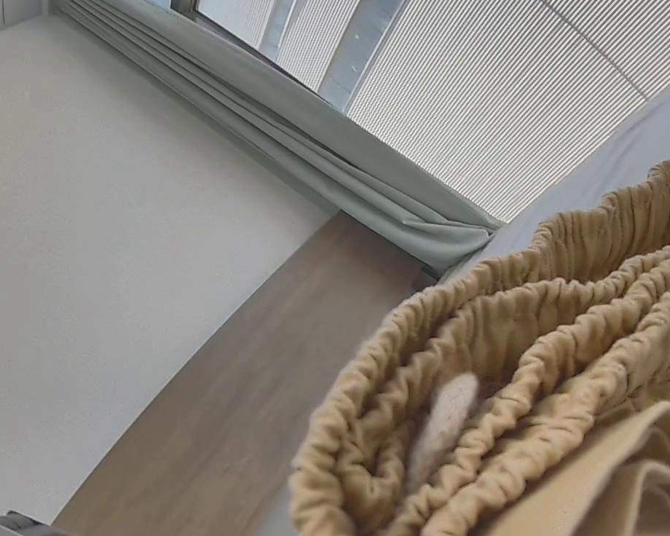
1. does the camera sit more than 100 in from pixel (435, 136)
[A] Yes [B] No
B
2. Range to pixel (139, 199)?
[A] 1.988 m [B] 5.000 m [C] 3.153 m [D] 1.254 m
D
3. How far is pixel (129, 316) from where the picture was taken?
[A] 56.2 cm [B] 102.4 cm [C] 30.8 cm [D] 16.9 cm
B
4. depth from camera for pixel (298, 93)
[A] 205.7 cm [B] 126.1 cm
B
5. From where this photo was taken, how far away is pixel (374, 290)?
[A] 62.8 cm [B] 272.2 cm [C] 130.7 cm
C
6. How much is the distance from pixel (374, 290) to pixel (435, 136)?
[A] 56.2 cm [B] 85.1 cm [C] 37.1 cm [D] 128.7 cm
A
